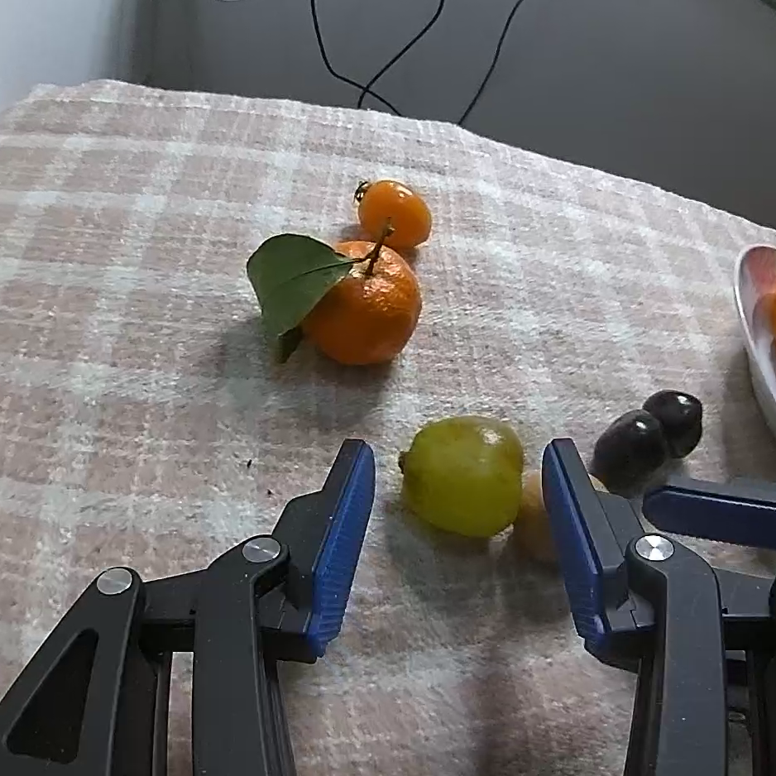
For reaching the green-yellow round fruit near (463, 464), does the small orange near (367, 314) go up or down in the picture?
down
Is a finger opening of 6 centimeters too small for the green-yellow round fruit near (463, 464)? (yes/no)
no
